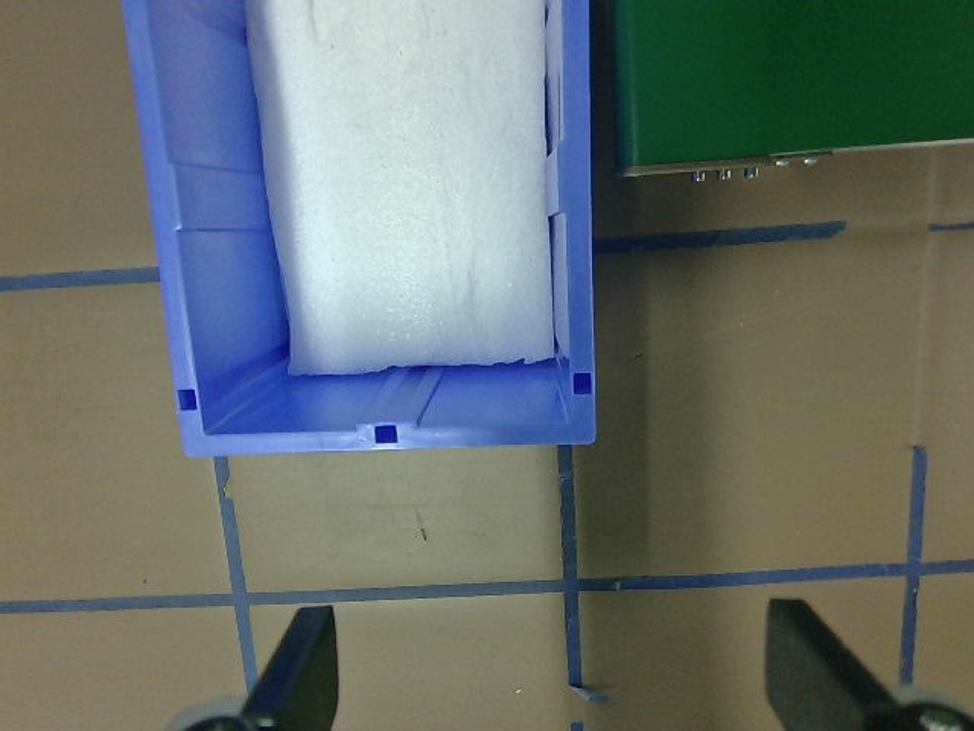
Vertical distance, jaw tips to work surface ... 313 millimeters
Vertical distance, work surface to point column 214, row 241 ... 100 millimeters
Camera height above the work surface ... 457 millimeters
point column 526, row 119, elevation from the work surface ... 35 millimeters
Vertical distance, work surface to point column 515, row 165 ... 36 millimeters
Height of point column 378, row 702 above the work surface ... 0 millimeters
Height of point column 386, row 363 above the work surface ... 36 millimeters
